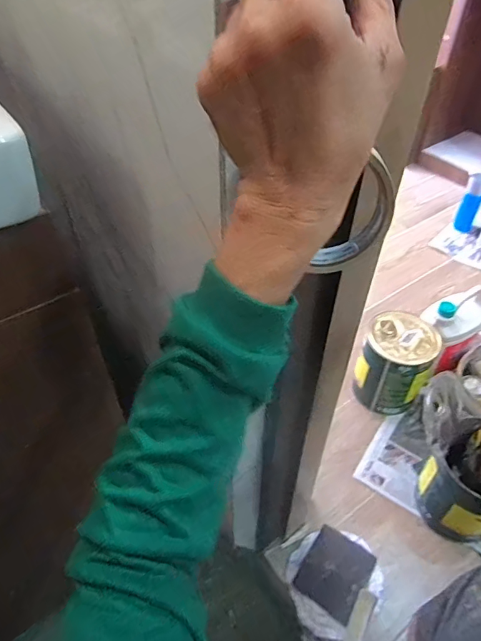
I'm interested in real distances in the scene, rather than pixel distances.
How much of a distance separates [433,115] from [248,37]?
6.619 feet

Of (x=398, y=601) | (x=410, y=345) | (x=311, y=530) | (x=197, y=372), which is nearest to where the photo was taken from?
(x=197, y=372)

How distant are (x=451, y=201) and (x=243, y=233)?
1736 mm

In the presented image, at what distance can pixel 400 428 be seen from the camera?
1.072m

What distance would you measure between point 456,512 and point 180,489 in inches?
30.89

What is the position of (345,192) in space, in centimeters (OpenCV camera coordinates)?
(5.4, -6.5, 22.8)

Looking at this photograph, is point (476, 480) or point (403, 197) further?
point (403, 197)

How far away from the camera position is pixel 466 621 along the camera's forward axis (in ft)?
2.287

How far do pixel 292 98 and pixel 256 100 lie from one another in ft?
0.058

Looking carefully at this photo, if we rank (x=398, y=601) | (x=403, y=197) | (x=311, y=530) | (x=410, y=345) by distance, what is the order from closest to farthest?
(x=398, y=601)
(x=311, y=530)
(x=410, y=345)
(x=403, y=197)

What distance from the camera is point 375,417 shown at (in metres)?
1.105

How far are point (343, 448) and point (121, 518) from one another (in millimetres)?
879

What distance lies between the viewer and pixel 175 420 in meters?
0.253

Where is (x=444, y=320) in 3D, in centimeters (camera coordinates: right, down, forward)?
(47.9, 0.1, 105.2)

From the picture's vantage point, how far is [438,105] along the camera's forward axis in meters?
1.834

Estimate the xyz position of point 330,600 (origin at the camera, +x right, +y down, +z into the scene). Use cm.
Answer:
(16.6, 51.5, 82.5)

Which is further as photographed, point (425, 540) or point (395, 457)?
point (395, 457)

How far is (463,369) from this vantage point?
1.078 metres

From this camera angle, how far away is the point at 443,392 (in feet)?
2.708

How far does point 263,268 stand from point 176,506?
145 millimetres

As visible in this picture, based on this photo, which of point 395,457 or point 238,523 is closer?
point 238,523

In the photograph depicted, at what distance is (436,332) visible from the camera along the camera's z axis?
1037mm

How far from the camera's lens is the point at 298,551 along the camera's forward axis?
0.880 meters
